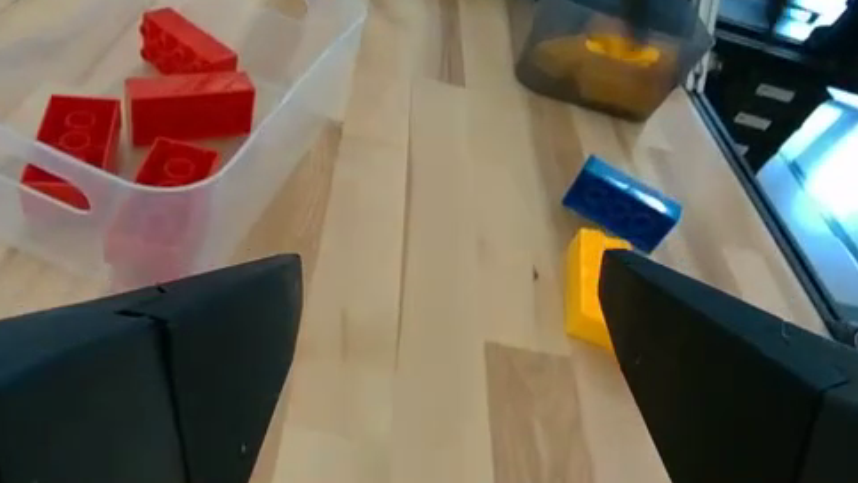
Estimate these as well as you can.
> How far must you still advance to be level with the yellow-orange block at (579, 297)? Give it in centimetres.
16.4
> Left/right offset of the red block at (189, 107) with respect to the end effector? Give it in centimetres.
left 12.3
> Along the approach vector, what's the offset from the TCP to the red block at (189, 107)? Give it in centimetres.
20.4
> Vertical misalignment, gripper frame, to the yellow-orange block at (579, 297): how much and which way? Give it in centimetres.
down 10.6
> By how much, and which way, is the blue block at (608, 197) off to the side of the gripper? Give it in centimetres.
right 12.1
> gripper has to go right for the yellow-orange block at (579, 297)? Write 1 for yes and 0 for no.
1
